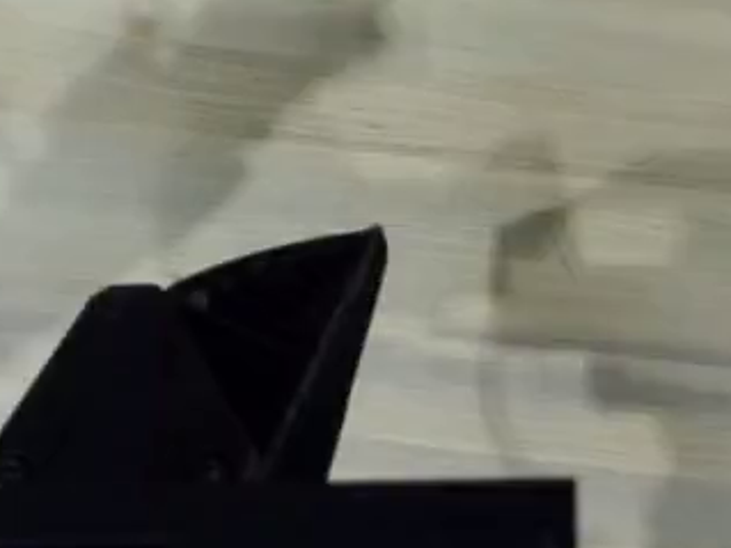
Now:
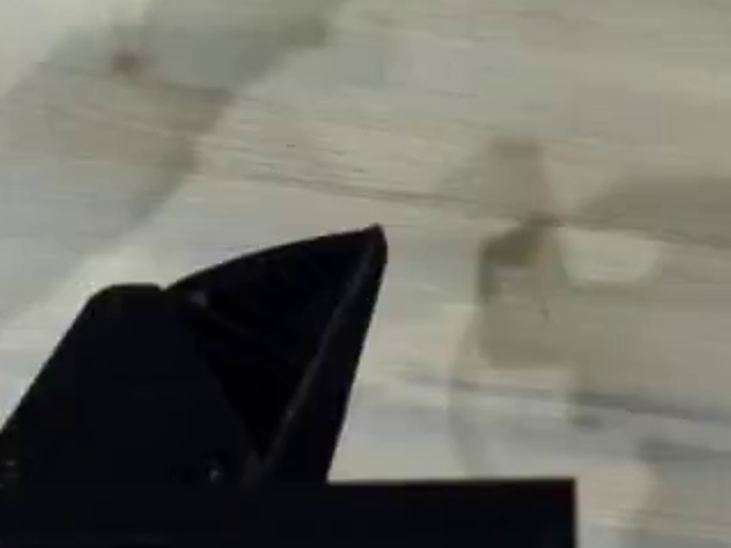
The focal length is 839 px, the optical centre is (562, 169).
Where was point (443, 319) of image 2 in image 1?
[464, 274]
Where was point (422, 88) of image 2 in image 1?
[435, 43]
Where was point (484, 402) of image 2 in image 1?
[508, 354]
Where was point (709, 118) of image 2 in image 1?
[725, 63]
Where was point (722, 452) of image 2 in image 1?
out of view
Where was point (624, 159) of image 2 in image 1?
[640, 108]
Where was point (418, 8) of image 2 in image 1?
out of view
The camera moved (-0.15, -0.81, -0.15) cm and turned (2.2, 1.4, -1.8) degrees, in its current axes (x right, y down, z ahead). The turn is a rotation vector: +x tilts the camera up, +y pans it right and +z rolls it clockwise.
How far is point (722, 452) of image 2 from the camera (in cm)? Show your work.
In image 1: out of view, so can't triangulate
Depth by eye ~ 42.5 cm
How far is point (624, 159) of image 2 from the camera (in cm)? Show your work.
In image 1: (640, 108)
Lens distortion: small
Corrected for the turn = (640, 108) rotated by (-2.2, -1.4, 1.8) degrees = (621, 143)
Parallax in y = 143 - 159 = -16 px
Pixels from centre = 143 - 169 = -26 px
Depth = (focal length * move down - pixels from centre * move ahead) / parallax = (839 * (-0.81) - (-26) * (-0.15)) / (-16) = (-679.59 - 3.9) / (-16) = -683.49 / (-16) = 42.7 cm
